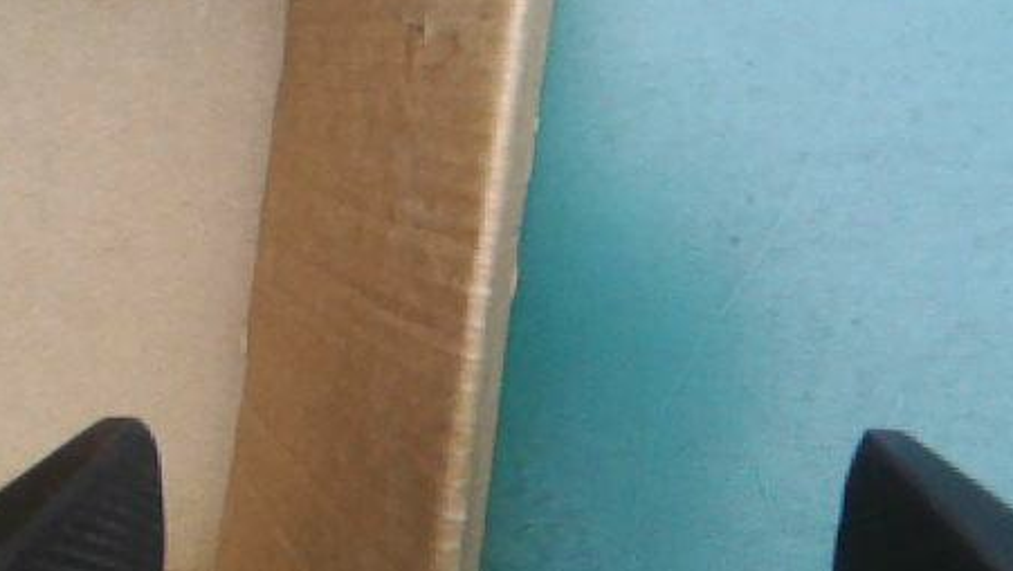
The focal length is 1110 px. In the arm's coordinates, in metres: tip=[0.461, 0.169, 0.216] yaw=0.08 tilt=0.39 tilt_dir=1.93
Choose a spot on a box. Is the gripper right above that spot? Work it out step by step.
Box: pixel (90, 3)
Spot straight below the gripper: (557, 360)
Gap right in the picture ≈ -0.109 m
Gap up in the picture ≈ 0.079 m
Picture right, in the arm's axes = (cos(yaw), sin(yaw)) = (cos(0.08), sin(0.08)) = (0.997, 0.080)
Picture up, in the arm's axes = (-sin(yaw), cos(yaw)) = (-0.080, 0.997)
Move = gap right × picture right + gap up × picture up = -0.109 × (0.997, 0.080) + 0.079 × (-0.080, 0.997) = (-0.115, 0.070) m
New position = tip + move = (0.461, 0.169) + (-0.115, 0.070) = (0.346, 0.239) m
Length of the move = √((-0.115)² + 0.070²) = 0.135 m
Lined up (within 0.02 m)? 0.135 ≥ 0.02, so no
